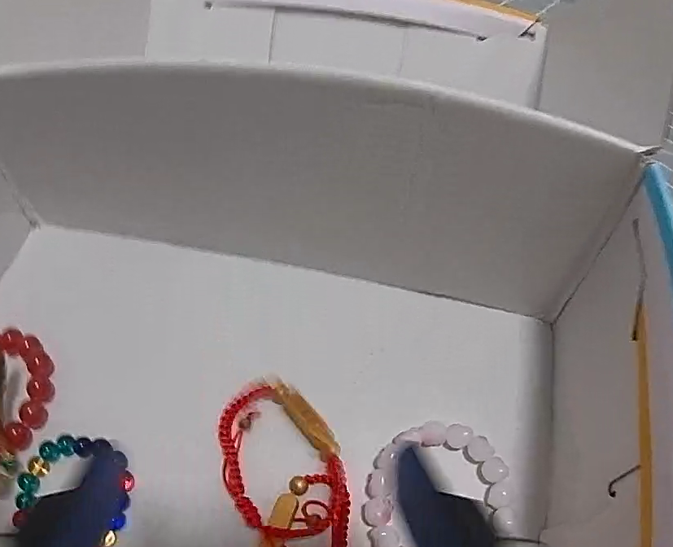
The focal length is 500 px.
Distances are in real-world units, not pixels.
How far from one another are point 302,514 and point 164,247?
0.17 m

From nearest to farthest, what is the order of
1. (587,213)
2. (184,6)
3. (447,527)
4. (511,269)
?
(447,527)
(587,213)
(511,269)
(184,6)

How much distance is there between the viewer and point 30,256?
26.9 cm

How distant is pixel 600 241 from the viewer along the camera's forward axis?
0.20 metres

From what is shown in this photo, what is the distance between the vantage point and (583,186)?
188mm

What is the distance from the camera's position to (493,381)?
0.770ft

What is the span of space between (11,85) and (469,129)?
20.9 cm

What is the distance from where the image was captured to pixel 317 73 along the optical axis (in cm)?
18.0

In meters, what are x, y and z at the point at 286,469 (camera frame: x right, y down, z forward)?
(-0.020, 0.084, 0.203)

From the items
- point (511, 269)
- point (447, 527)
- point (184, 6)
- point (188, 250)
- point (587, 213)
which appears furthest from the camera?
point (184, 6)

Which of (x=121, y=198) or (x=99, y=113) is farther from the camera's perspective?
(x=121, y=198)

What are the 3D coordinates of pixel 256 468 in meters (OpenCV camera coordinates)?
(-0.033, 0.084, 0.202)

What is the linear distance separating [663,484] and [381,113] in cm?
16.1

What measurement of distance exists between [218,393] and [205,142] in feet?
0.38

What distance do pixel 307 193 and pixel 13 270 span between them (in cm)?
18.9

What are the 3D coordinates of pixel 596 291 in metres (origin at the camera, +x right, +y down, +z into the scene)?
(0.117, 0.005, 0.204)

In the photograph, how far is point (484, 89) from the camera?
0.38 meters

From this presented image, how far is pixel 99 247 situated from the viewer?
0.27m

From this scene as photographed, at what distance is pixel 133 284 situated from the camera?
259mm

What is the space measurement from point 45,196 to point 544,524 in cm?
31.9

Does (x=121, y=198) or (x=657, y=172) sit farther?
(x=121, y=198)

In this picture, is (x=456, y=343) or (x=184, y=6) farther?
(x=184, y=6)

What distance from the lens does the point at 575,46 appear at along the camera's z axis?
0.29m
